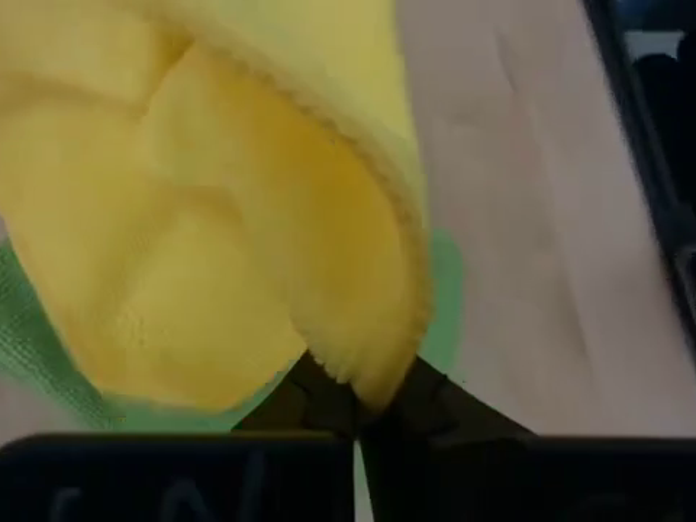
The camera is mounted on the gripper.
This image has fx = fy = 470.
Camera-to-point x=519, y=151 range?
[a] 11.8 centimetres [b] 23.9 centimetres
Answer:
b
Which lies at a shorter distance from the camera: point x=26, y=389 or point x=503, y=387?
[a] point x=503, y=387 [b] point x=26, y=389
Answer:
b
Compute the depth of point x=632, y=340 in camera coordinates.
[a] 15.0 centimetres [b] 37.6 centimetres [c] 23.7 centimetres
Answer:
c
